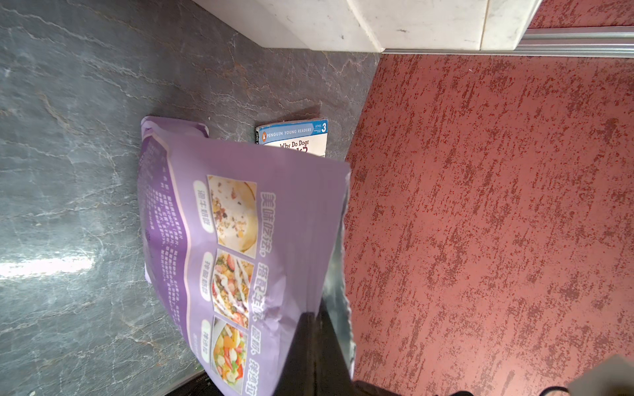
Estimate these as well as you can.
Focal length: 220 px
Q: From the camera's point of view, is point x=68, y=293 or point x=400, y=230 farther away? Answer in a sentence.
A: In terms of distance to the camera, between point x=400, y=230 and point x=68, y=293 the larger belongs to point x=400, y=230.
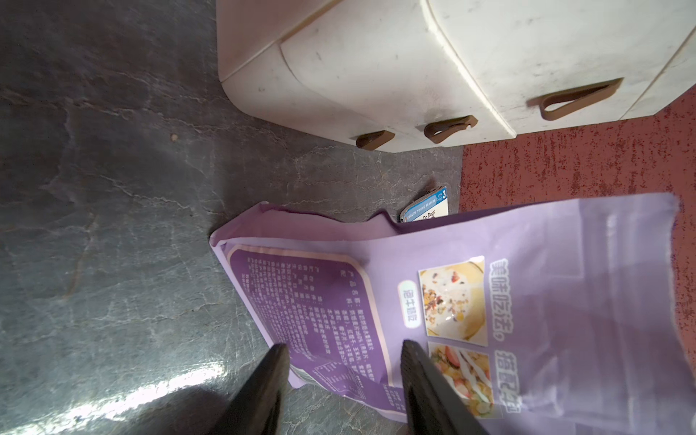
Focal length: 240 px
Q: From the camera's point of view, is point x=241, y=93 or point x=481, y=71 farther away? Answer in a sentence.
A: In terms of distance to the camera, between point x=481, y=71 and point x=241, y=93 the larger belongs to point x=241, y=93.
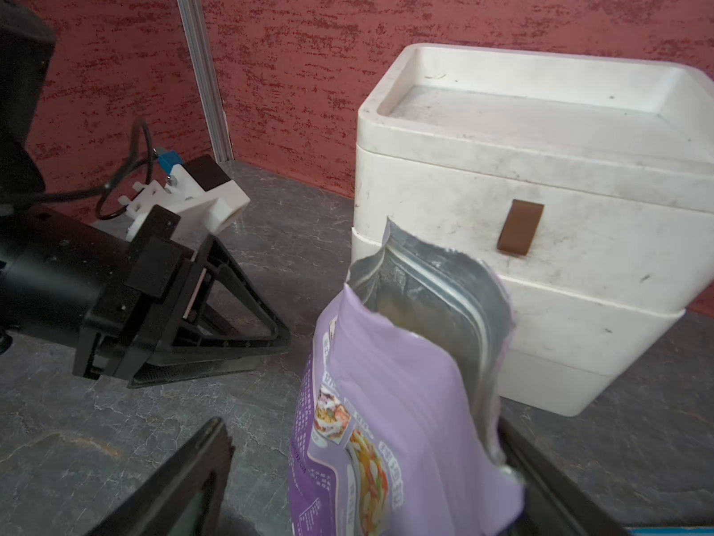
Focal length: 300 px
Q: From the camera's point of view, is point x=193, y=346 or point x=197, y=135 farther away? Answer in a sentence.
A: In terms of distance to the camera, between point x=197, y=135 and point x=193, y=346 the larger belongs to point x=197, y=135.
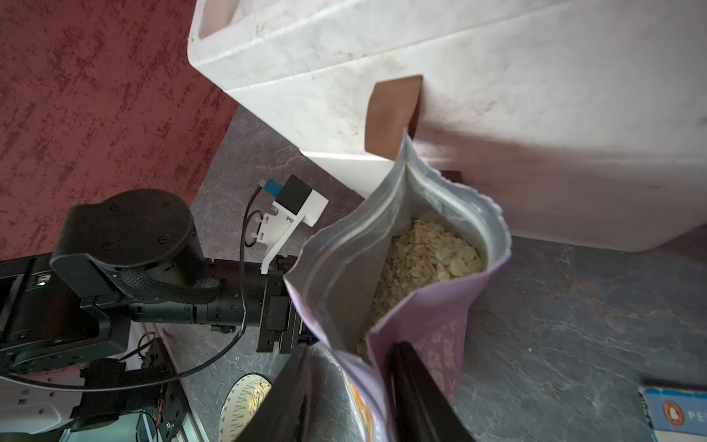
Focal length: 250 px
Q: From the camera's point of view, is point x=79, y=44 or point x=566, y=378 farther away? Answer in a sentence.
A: In terms of distance to the camera, between point x=566, y=378 and point x=79, y=44 the larger belongs to point x=79, y=44.
